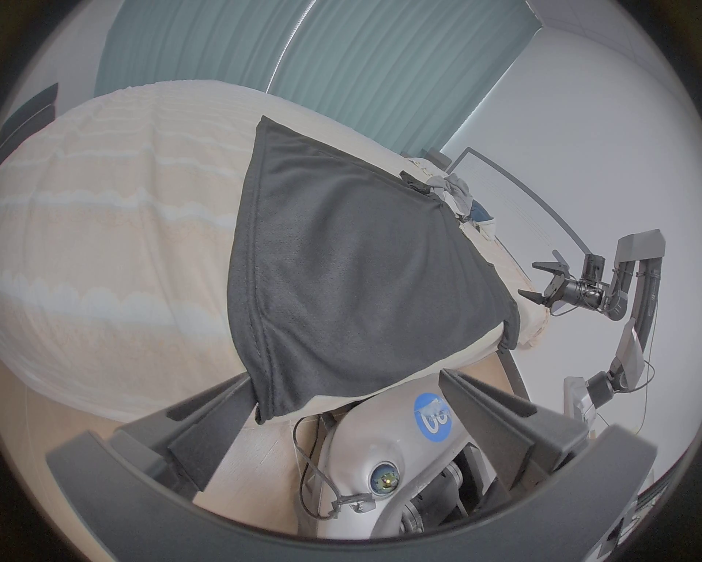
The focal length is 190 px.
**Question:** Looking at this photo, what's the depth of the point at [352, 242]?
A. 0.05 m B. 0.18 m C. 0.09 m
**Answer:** B

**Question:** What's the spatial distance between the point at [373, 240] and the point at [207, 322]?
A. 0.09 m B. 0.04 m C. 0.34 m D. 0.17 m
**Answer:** D

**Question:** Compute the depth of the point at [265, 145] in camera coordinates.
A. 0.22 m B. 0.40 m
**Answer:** A

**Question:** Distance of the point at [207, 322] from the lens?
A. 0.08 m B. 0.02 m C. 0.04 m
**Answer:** A

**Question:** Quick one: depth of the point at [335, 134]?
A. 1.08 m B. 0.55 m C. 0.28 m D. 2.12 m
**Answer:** B

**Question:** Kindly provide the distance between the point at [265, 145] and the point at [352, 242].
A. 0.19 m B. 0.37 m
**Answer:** A

